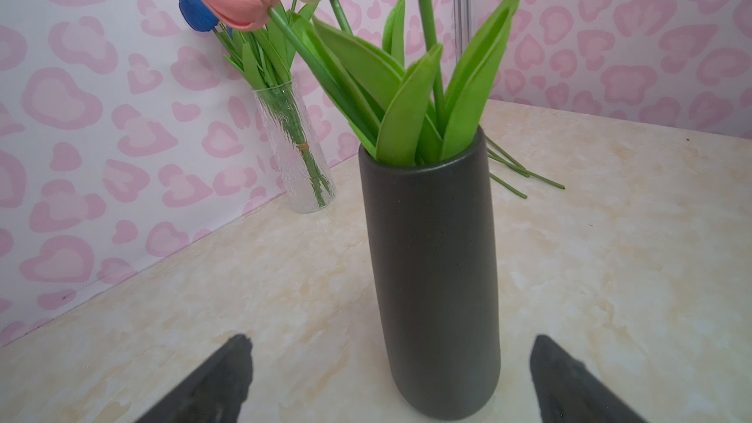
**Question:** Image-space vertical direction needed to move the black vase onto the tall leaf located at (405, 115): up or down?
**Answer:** up

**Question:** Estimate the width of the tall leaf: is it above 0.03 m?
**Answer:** no

